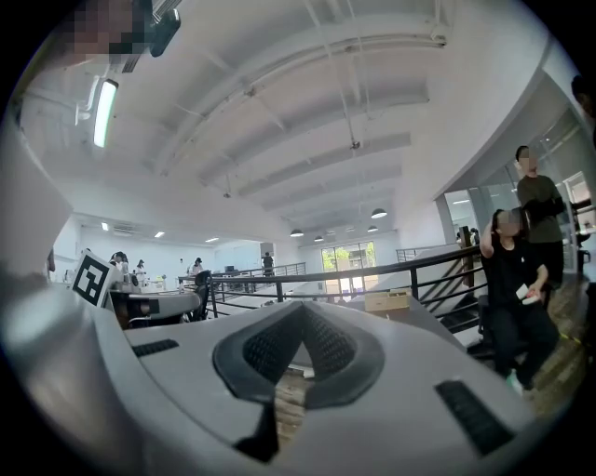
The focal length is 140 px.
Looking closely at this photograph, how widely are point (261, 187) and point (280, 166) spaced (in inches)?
41.78

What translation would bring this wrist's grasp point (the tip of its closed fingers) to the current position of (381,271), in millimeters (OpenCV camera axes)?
(709, 297, 1053)

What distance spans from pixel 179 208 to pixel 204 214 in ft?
2.505

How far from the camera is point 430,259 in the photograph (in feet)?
3.274

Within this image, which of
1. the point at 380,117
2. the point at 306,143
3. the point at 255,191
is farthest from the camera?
the point at 255,191

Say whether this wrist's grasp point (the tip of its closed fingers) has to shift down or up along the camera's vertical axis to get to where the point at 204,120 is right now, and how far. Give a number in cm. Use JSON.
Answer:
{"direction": "up", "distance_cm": 185.6}

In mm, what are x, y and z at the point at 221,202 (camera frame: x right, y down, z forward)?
(-2699, -1026, 4130)

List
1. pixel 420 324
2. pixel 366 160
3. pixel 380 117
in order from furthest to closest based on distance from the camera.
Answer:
pixel 366 160 → pixel 380 117 → pixel 420 324

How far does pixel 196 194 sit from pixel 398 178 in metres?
6.483

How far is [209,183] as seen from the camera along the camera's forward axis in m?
3.506

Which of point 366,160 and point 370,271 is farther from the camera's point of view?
point 366,160

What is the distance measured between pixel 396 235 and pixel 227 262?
7.823m

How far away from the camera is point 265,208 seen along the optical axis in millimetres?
5986

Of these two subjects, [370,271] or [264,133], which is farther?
[264,133]

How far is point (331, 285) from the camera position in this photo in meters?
7.920

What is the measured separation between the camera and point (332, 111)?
6.876 feet

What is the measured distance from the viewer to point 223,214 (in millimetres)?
4191

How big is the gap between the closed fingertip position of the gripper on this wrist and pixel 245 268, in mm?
6216

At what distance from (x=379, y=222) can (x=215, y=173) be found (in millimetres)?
6862

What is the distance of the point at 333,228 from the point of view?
687.3 cm

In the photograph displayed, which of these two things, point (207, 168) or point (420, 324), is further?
point (207, 168)

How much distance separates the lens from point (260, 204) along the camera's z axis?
19.069ft

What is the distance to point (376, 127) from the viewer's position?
2.540 metres

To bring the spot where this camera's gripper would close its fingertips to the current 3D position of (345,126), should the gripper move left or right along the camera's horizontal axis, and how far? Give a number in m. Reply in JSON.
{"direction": "right", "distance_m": 0.912}

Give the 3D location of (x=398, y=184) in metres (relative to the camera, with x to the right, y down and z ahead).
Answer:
(3.615, -1.891, 4.654)

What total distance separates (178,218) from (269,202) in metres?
3.558

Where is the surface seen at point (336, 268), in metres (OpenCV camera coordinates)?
(1.582, 1.684, 6.603)
